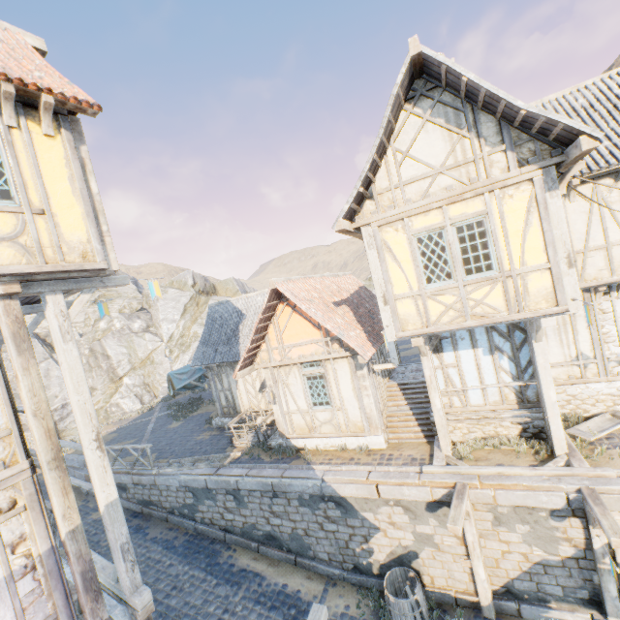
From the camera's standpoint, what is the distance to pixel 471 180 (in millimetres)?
6785

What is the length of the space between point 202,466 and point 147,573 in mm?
3426

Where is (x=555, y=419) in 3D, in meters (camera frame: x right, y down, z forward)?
(6.16, 2.76, 7.78)

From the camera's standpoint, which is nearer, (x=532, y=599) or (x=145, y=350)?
(x=532, y=599)

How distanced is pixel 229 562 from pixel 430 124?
1426cm

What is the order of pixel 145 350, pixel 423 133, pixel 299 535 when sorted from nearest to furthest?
pixel 423 133
pixel 299 535
pixel 145 350

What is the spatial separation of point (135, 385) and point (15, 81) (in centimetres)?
3431

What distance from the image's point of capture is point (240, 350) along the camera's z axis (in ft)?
50.0

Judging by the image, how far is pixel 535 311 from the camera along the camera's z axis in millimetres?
6688

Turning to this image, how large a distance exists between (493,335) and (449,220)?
4.00 meters

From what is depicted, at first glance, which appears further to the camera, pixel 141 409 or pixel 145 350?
pixel 145 350

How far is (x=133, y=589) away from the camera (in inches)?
223

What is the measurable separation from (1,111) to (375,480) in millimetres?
11122

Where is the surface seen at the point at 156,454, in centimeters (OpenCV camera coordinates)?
(-721, 680, 1456)

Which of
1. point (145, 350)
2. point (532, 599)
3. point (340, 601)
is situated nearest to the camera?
point (532, 599)

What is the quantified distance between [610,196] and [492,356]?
5.25 metres

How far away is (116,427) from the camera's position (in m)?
20.7

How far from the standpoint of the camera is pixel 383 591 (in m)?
9.01

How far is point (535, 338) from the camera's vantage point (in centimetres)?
761

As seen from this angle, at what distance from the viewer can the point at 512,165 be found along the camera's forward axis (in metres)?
6.47

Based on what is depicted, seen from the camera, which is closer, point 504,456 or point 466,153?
point 466,153

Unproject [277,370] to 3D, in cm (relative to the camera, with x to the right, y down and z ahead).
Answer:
(-124, 231, 1181)

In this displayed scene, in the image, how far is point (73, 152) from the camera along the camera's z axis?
18.7ft
